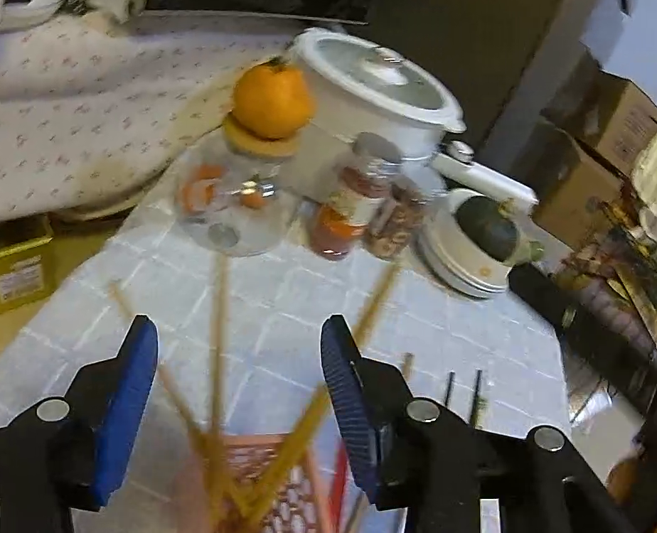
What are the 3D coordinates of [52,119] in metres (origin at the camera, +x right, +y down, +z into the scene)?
(-0.344, -0.184, 0.450)

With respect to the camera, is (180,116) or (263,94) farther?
(180,116)

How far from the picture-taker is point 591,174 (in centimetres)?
129.7

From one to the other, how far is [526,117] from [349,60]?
42.4 cm

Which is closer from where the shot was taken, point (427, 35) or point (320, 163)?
point (320, 163)

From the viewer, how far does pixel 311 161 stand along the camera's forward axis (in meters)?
0.527

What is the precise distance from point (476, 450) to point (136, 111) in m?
0.605

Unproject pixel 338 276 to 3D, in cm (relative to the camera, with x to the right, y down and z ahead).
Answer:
(1.2, 1.1, 50.9)

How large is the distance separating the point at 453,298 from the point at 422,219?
117mm

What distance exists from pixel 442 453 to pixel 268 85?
14.22 inches

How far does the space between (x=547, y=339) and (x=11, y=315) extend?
0.803 m

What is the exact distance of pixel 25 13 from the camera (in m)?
0.334

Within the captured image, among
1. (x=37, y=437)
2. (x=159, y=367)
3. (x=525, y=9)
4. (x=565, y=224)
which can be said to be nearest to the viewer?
(x=37, y=437)

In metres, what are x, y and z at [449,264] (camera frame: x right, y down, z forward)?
(0.156, 0.000, 0.553)

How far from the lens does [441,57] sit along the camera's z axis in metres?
0.804

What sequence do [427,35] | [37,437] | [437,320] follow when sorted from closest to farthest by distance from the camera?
1. [37,437]
2. [437,320]
3. [427,35]

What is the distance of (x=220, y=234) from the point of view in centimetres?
47.4

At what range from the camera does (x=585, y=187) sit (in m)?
1.328

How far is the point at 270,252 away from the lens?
488mm

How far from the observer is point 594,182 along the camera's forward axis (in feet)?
4.288

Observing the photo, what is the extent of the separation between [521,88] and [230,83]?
54.0 cm

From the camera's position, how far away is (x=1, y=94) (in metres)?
0.368
